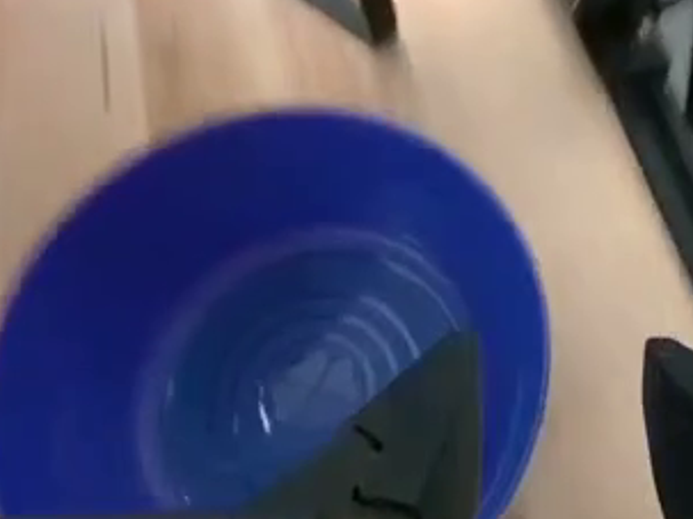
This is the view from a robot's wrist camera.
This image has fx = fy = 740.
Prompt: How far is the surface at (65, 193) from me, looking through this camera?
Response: Roughly 0.251 meters.

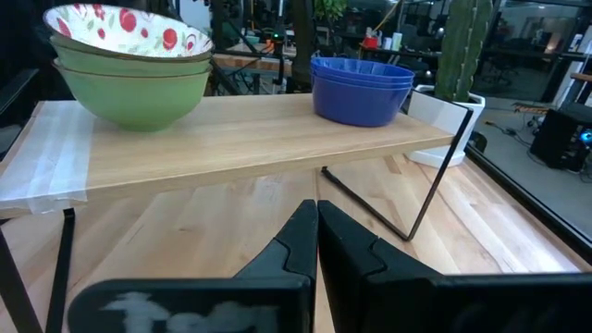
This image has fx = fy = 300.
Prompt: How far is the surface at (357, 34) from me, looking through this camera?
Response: Roughly 3.662 meters.

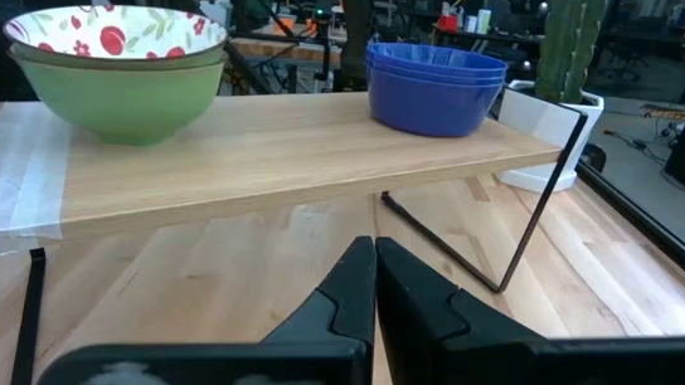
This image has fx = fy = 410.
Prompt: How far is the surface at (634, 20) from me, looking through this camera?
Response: Roughly 3.599 meters.

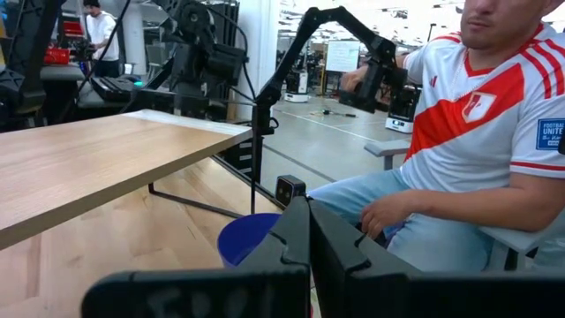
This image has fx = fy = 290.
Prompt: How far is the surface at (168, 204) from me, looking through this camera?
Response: Roughly 0.495 meters.

